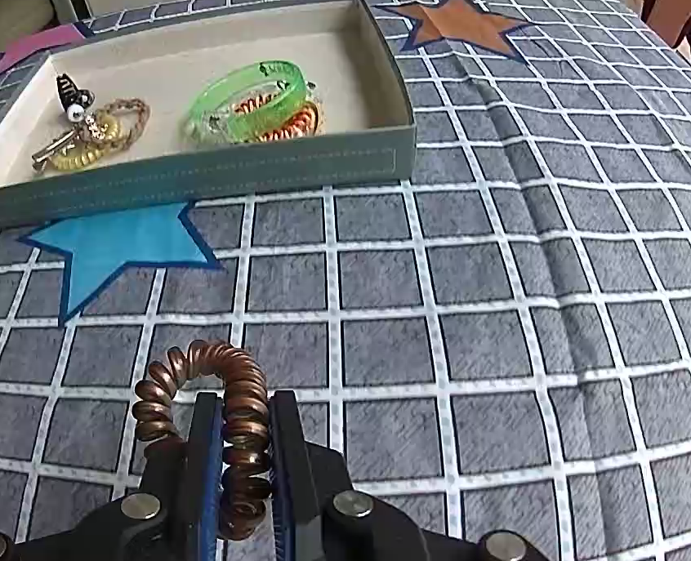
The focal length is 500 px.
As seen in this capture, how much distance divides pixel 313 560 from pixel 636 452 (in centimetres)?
17.0

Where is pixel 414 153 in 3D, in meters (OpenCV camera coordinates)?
(0.038, -0.067, 0.262)

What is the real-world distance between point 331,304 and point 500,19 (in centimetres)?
35.6

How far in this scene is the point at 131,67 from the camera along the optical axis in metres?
0.39

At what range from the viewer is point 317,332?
217mm

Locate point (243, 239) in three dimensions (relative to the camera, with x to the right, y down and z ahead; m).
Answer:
(-0.052, -0.021, 0.252)

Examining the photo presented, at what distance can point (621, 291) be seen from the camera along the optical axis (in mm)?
224

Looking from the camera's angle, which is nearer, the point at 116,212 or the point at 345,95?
the point at 116,212

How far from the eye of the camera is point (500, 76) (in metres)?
0.35

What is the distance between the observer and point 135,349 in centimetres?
21.2

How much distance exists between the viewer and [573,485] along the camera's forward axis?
169 mm

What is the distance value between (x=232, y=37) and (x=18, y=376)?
327 millimetres

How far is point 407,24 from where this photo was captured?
404 millimetres

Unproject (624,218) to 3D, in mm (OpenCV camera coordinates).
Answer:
(162, -34, 254)

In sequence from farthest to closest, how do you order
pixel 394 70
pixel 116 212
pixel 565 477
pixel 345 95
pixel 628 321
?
pixel 345 95 > pixel 394 70 > pixel 116 212 > pixel 628 321 > pixel 565 477

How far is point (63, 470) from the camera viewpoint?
17.5 centimetres

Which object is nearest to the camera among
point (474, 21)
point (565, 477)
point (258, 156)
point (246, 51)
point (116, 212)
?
point (565, 477)

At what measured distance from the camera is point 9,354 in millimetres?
211

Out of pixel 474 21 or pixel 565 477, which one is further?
pixel 474 21

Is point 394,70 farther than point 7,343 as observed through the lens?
Yes

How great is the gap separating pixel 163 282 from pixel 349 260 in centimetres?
9.2

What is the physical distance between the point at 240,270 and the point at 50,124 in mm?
241

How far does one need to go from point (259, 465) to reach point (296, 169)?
0.19m
